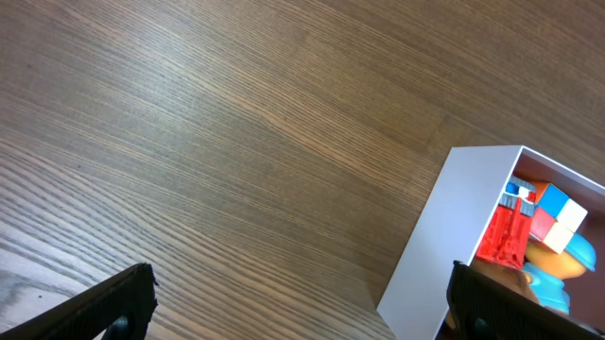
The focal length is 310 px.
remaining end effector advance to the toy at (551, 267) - 15.8 cm
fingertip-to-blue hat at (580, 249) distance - 33.6 cm
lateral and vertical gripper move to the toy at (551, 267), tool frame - 24.7 cm to the right, then 14.7 cm down
